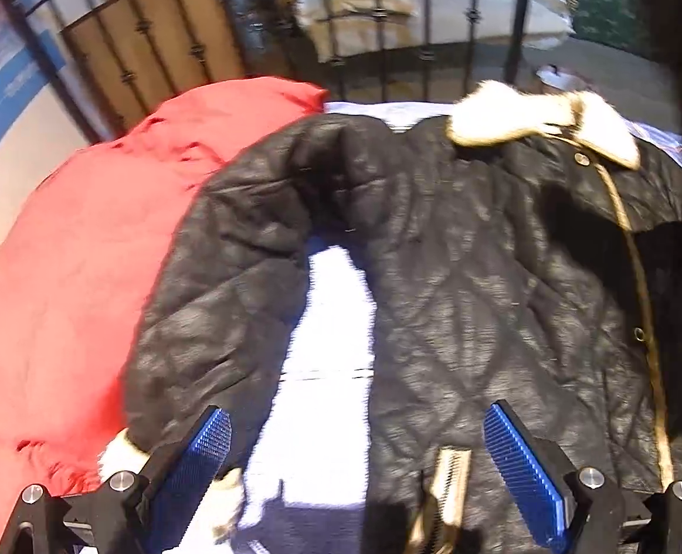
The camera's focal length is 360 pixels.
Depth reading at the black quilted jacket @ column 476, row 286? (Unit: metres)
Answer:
Looking through the camera, the black quilted jacket @ column 476, row 286 is about 0.272m away.
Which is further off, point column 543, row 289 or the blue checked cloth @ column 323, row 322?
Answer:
Comparing point column 543, row 289 with the blue checked cloth @ column 323, row 322, the object at greater depth is the blue checked cloth @ column 323, row 322.
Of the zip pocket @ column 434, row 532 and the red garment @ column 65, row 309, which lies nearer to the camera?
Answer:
Of the two, the zip pocket @ column 434, row 532 and the red garment @ column 65, row 309, the one nearest the camera is the zip pocket.
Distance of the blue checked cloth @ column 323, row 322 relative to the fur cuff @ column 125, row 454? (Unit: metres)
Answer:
The fur cuff @ column 125, row 454 and the blue checked cloth @ column 323, row 322 sit about 0.203m from each other.
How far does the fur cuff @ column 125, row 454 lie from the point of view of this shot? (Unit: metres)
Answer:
In camera coordinates, the fur cuff @ column 125, row 454 has a depth of 0.210m.
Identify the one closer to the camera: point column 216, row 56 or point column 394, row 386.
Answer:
From the camera's viewpoint, the closer of point column 216, row 56 and point column 394, row 386 is point column 394, row 386.
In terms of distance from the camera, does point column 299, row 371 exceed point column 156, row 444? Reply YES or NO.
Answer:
YES
